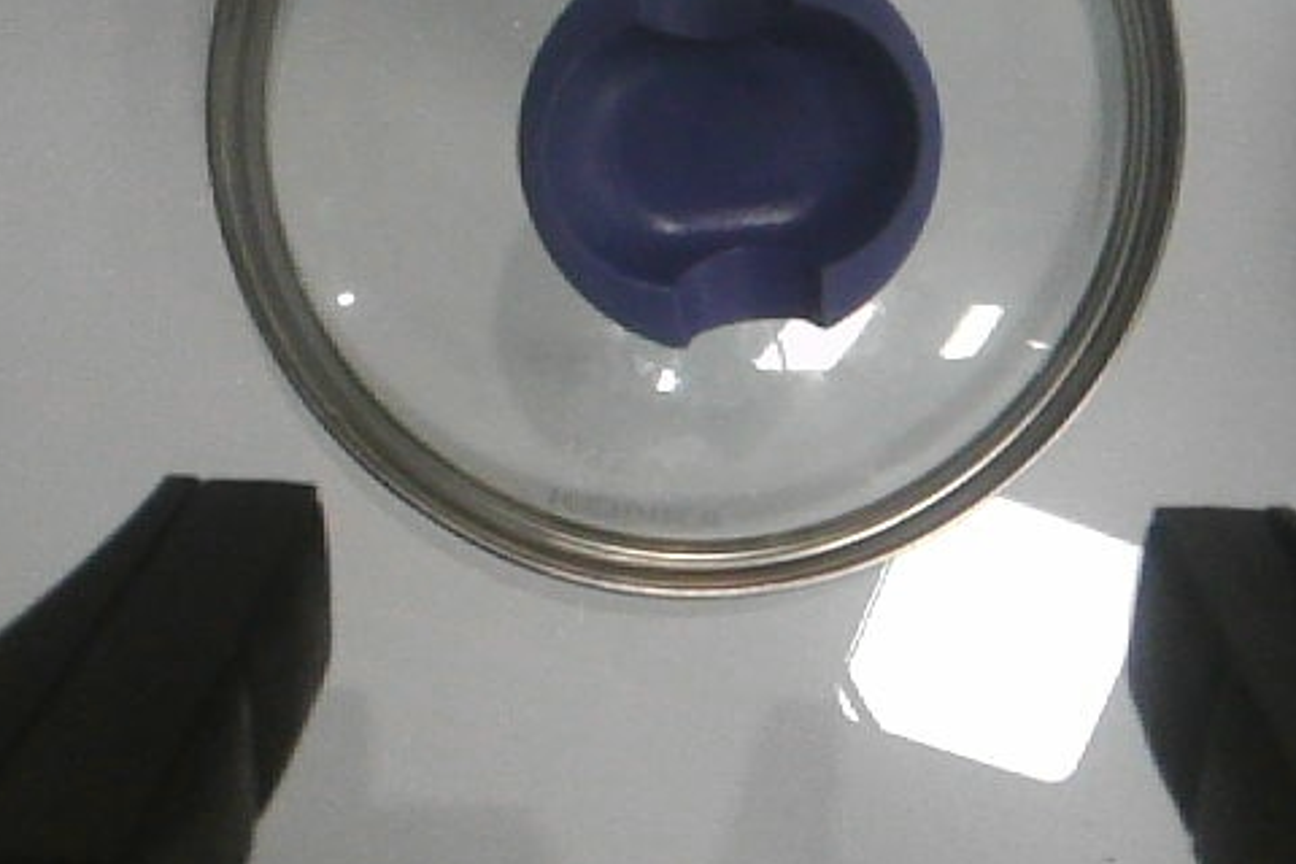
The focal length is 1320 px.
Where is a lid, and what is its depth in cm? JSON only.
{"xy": [695, 93], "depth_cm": 19.7}
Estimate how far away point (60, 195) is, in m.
0.238
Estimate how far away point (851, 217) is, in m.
0.198
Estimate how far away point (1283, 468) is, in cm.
26.7
